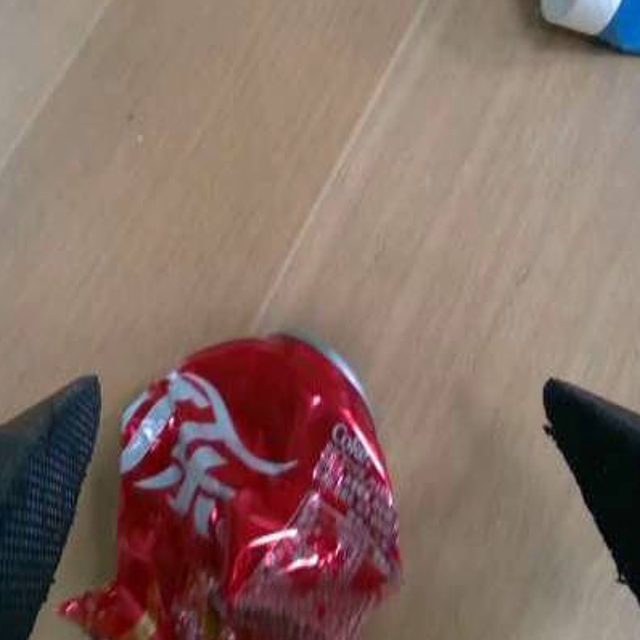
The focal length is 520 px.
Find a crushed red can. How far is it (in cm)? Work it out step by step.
Position in the image: (258, 526)
Edges: (117, 538), (362, 618)
Size in the image = √((362 - 117)² + (618 - 538)²) = 258 px
Actual size ≈ 7.4 cm
Depth = focal length · actual size / size in the image = 520 · 7.4 / 258 = 14.9 cm
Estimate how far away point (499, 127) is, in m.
0.205
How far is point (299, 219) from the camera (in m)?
0.213
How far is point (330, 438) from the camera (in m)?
0.141
